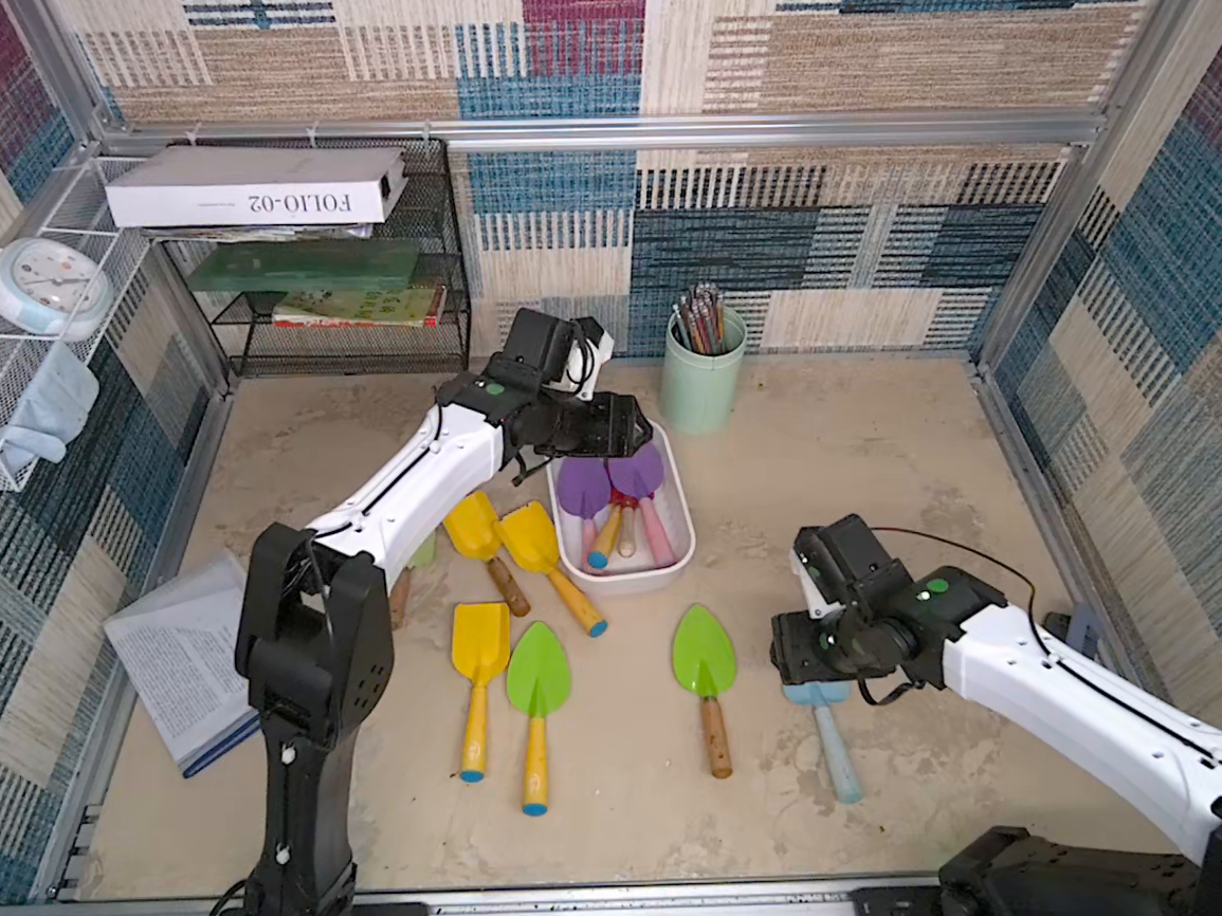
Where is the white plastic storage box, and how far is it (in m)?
(680, 532), 1.005 m
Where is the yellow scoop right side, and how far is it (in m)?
(599, 559), 0.957 m
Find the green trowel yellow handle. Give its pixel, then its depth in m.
(539, 676), 0.918 m
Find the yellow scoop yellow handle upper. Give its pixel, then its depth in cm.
(530, 537), 102.8 cm
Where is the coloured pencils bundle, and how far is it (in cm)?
(699, 312), 104.7 cm
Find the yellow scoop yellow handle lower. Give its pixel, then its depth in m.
(480, 635), 0.934 m
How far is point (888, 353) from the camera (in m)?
1.272
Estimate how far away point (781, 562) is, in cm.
101.1
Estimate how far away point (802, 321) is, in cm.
123.3
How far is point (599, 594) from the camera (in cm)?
97.5
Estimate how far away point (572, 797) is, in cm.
83.8
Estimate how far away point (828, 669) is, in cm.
75.0
